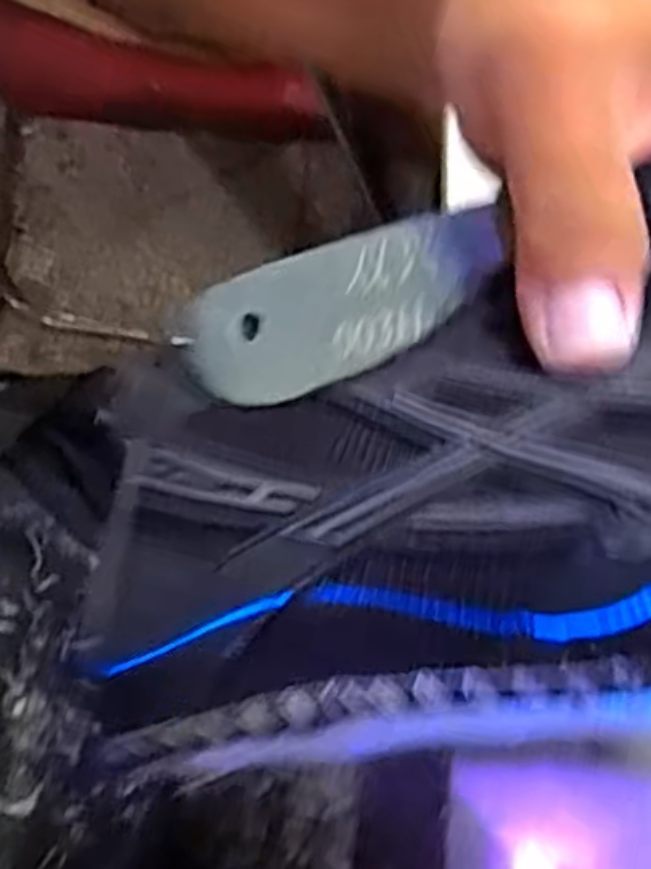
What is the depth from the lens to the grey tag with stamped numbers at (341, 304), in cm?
21.6
